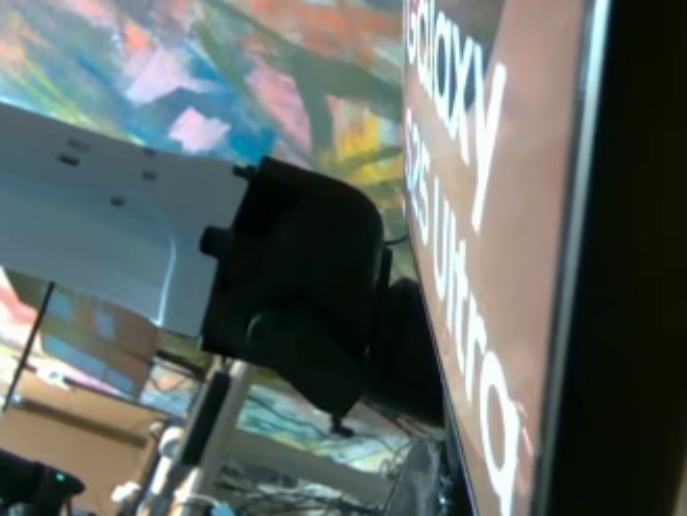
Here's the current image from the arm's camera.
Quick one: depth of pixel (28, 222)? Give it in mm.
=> 273 millimetres
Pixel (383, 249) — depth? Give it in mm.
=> 324 millimetres
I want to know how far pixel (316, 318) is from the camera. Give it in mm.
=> 290 millimetres
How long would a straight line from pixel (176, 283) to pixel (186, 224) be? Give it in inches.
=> 1 inch
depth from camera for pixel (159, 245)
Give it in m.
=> 0.28 metres
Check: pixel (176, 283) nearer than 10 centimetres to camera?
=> No
